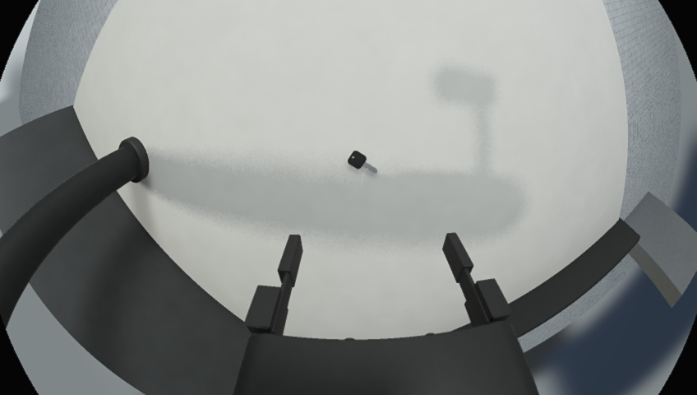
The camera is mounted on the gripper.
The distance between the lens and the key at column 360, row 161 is 11.9 inches.
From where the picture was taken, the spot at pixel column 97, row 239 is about 10.3 inches away.
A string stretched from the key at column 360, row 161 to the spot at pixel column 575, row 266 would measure 26.2 inches.
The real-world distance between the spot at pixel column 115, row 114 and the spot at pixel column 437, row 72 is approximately 22.6 inches.
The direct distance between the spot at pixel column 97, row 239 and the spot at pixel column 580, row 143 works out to 38.7 inches.
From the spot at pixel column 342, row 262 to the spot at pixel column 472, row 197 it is 9.7 inches.
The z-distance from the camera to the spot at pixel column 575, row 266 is 15.3 inches.
